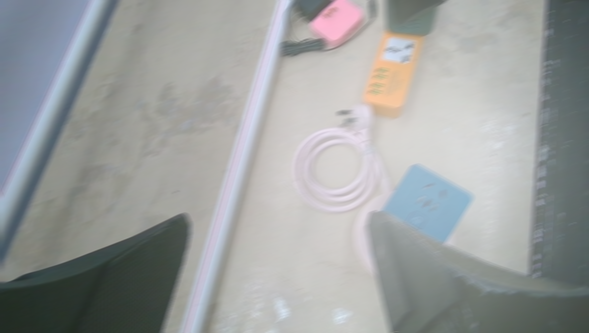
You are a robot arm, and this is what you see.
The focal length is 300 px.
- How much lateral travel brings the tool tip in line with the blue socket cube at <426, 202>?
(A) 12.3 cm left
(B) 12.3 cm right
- (B)
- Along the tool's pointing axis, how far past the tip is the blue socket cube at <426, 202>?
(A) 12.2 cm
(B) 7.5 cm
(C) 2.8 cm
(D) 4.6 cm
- (B)
